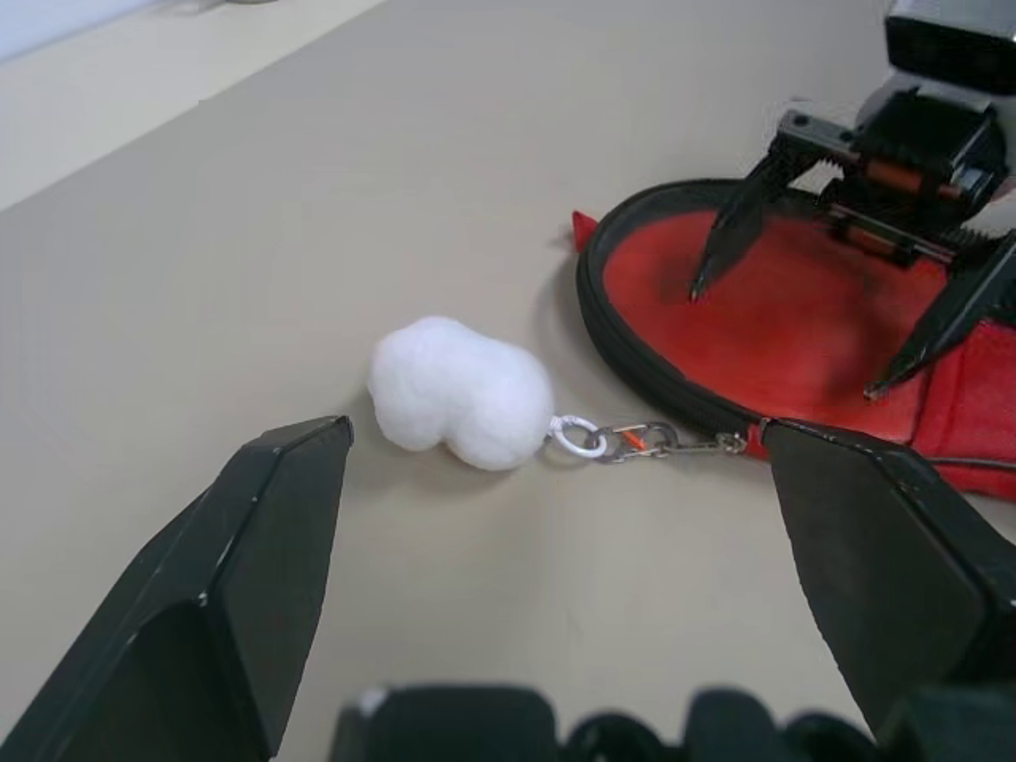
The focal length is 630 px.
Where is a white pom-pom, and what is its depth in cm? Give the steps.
Position in the image: (450, 384)
Edge pixels: (370, 369), (552, 415)
Apparent span = sqrt((552 - 370)^2 + (415 - 369)^2) = 188 px
Actual span: about 5.9 cm
Depth = focal length * actual span / apparent span = 630 * 5.9 / 188 = 19.8 cm
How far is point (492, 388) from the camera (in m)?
0.194
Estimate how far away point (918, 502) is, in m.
0.067
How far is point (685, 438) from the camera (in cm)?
22.4
